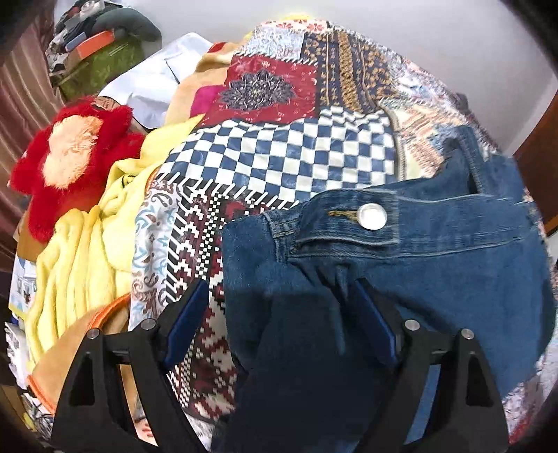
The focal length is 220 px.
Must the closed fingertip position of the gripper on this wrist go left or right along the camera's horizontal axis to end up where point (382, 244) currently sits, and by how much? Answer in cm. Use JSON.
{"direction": "right", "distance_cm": 6.8}

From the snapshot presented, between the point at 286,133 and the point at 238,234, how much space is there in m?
0.117

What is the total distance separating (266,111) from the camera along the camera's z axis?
242 millimetres

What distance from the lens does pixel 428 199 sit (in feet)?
0.490

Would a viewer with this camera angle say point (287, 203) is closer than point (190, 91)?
Yes

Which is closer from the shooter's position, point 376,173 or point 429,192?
point 429,192

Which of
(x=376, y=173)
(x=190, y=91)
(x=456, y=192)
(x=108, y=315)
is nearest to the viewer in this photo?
(x=108, y=315)

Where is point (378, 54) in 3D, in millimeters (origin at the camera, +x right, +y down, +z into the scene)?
(223, -384, 328)

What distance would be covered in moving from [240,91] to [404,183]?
272 millimetres

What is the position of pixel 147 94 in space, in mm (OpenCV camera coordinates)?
(-308, -304, 359)

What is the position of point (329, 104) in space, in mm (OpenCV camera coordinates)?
(72, -174, 269)

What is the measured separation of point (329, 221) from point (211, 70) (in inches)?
14.76

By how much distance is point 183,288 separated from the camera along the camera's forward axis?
0.164 meters

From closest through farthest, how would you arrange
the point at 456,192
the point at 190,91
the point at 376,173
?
the point at 456,192 < the point at 376,173 < the point at 190,91

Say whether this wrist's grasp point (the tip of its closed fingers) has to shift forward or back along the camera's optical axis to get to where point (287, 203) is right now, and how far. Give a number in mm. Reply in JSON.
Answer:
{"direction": "forward", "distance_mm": 66}

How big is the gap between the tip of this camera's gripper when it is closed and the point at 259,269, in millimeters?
18

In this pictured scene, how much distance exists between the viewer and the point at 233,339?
124 millimetres

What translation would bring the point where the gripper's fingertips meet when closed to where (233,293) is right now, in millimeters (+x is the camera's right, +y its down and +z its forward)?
(-30, 9, 0)

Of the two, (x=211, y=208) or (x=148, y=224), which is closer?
(x=148, y=224)

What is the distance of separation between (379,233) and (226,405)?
18.7cm

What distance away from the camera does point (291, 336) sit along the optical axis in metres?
0.113

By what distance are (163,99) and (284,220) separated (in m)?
0.460

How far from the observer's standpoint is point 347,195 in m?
0.141

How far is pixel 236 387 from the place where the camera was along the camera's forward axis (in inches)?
5.25

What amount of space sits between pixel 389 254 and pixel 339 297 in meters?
0.044

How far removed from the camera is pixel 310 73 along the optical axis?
30.1 centimetres

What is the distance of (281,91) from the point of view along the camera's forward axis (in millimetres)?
281
